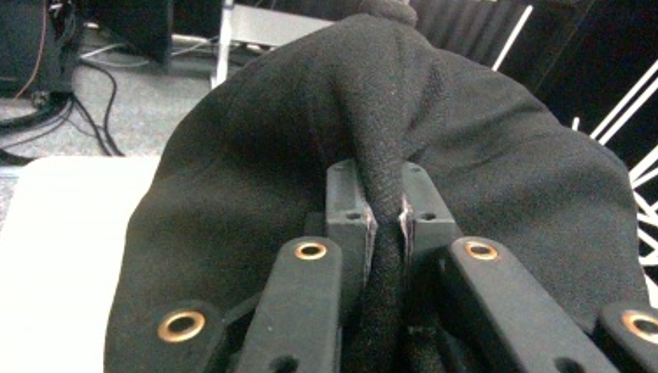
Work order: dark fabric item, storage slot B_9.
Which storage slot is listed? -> The listed storage slot is B_9.
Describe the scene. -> A two-jawed gripper is pinching a fold of a dark fabric item above a white surface. Behind it are a grey floor with black cables, some dark equipment and white bars or wires on the right.
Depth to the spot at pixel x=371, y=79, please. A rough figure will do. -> Roughly 11 cm.
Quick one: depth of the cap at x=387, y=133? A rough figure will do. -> Roughly 10 cm.
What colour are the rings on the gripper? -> Brassy gold
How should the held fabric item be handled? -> Keep a firm pinch on the fold and lift it slowly so the soft fabric doesn't slip or snag.
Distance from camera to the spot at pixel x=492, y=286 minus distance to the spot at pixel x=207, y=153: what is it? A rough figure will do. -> Roughly -10 cm.
